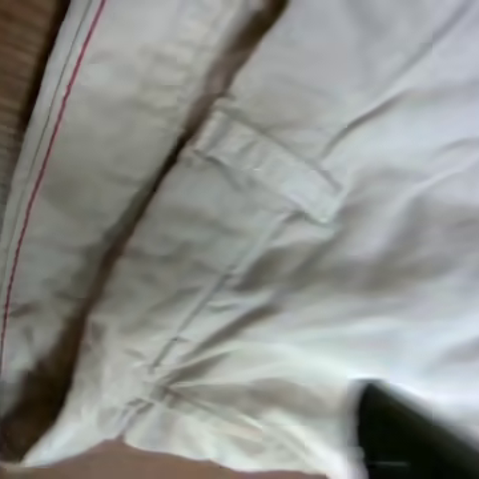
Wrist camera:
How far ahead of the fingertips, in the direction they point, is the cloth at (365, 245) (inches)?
~2.5 in
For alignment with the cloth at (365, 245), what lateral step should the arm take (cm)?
right 6.5 cm
